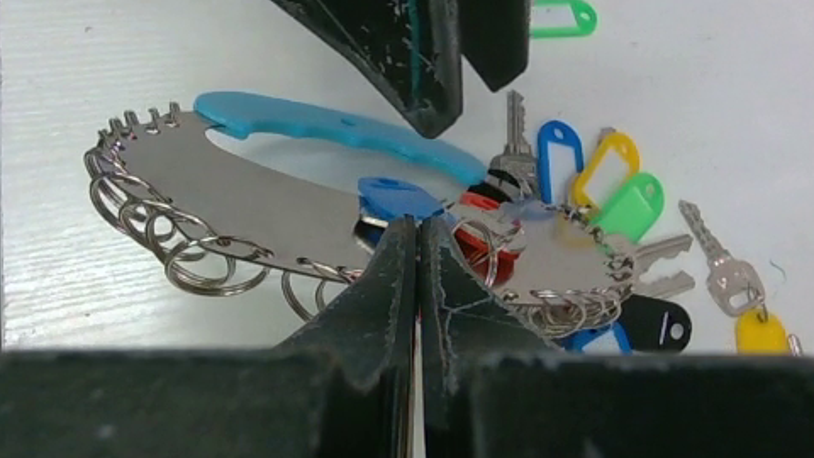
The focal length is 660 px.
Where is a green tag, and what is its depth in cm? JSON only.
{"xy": [635, 207], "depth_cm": 28.3}
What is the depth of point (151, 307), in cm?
22.9
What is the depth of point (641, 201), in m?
0.286
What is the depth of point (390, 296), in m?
0.096
